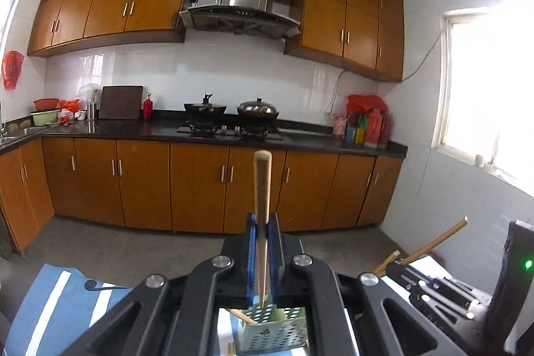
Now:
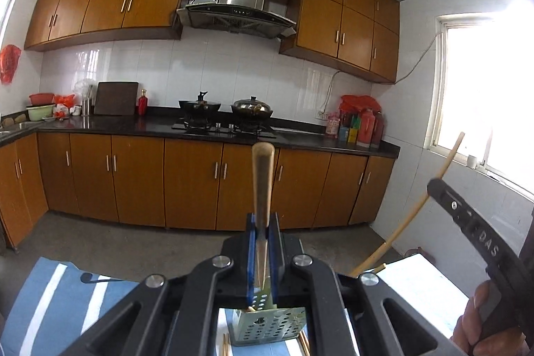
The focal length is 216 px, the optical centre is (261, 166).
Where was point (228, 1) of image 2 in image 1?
[231, 2]
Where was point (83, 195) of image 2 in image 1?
[89, 200]
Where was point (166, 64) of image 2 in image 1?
[170, 67]
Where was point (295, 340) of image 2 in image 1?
[301, 348]
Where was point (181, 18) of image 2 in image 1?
[183, 20]
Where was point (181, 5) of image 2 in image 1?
[183, 7]
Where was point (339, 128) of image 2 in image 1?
[346, 128]
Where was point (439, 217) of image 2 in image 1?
[448, 218]
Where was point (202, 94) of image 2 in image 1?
[207, 97]
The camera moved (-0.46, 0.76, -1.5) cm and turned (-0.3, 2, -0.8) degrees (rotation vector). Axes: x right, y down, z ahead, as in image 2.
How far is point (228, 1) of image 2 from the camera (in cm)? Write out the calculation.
Match in image 1: (231, 2)
Lens distortion: too large to triangulate
Depth ≈ 124.1 cm
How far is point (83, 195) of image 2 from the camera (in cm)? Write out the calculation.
Match in image 1: (89, 200)
Lens distortion: too large to triangulate
Depth ≈ 119.3 cm
